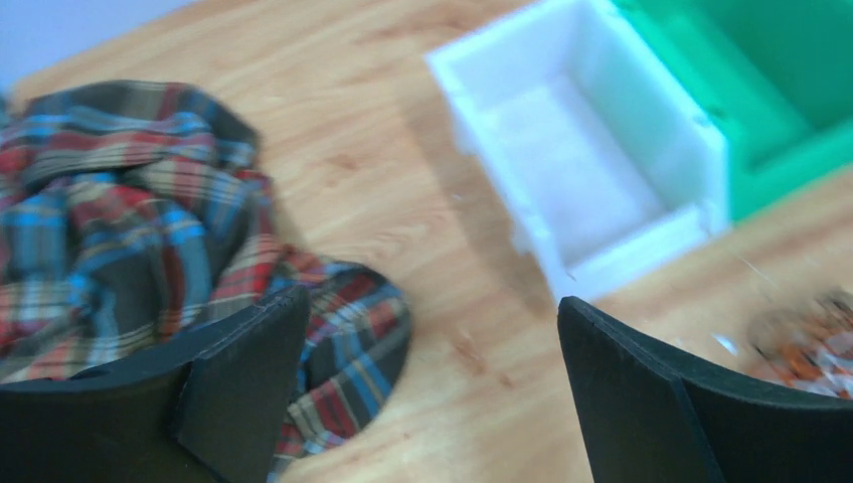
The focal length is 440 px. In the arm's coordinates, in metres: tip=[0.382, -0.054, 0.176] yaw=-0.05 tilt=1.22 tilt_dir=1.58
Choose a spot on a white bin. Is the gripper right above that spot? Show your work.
White bin: at (593, 140)
Where the gripper would land: (472, 350)
Offset right in the image ≈ 0.095 m
Offset up in the image ≈ 0.154 m
Image right, in the arm's axes = (cos(yaw), sin(yaw)) = (cos(-0.05), sin(-0.05)) = (0.999, -0.050)
Image up, in the arm's axes = (-sin(yaw), cos(yaw)) = (0.050, 0.999)
Move = offset right · image right + offset up · image up = 0.095 · (0.999, -0.050) + 0.154 · (0.050, 0.999) = (0.103, 0.149) m
New position = tip + move = (0.382, -0.054) + (0.103, 0.149) = (0.485, 0.095) m
Length of the move = √(0.103² + 0.149²) = 0.181 m
Lined up (within 0.02 m)? 0.181 ≥ 0.02, so no
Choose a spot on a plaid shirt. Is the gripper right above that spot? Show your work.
Plaid shirt: at (143, 251)
Where the gripper would land: (472, 350)
Offset right in the image ≈ -0.202 m
Offset up in the image ≈ 0.053 m
Image right, in the arm's axes = (cos(yaw), sin(yaw)) = (cos(-0.05), sin(-0.05)) = (0.999, -0.050)
Image up, in the arm's axes = (-sin(yaw), cos(yaw)) = (0.050, 0.999)
Move = offset right · image right + offset up · image up = -0.202 · (0.999, -0.050) + 0.053 · (0.050, 0.999) = (-0.199, 0.063) m
New position = tip + move = (0.382, -0.054) + (-0.199, 0.063) = (0.183, 0.009) m
Length of the move = √((-0.199)² + 0.063²) = 0.209 m
Lined up (within 0.02 m)? 0.209 ≥ 0.02, so no
